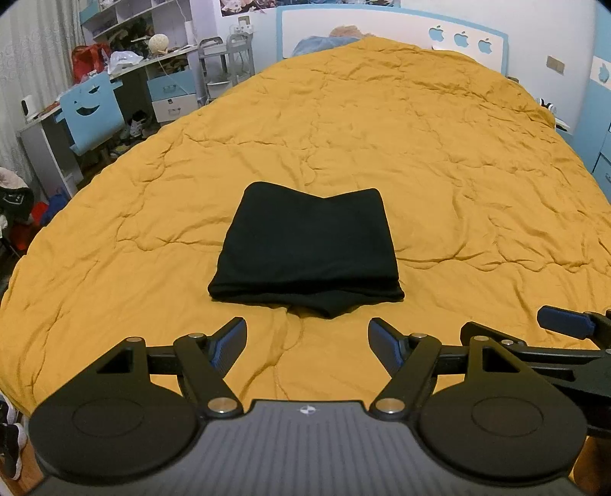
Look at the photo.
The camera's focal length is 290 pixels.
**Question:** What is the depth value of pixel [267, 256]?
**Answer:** It's roughly 369 mm from the lens.

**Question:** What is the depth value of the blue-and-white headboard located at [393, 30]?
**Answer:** It's roughly 1380 mm from the lens.

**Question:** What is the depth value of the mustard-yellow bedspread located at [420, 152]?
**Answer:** It's roughly 636 mm from the lens.

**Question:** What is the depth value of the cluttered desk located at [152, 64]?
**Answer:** It's roughly 1479 mm from the lens.

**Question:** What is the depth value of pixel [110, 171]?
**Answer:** It's roughly 545 mm from the lens.

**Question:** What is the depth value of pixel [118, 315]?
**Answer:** It's roughly 330 mm from the lens.

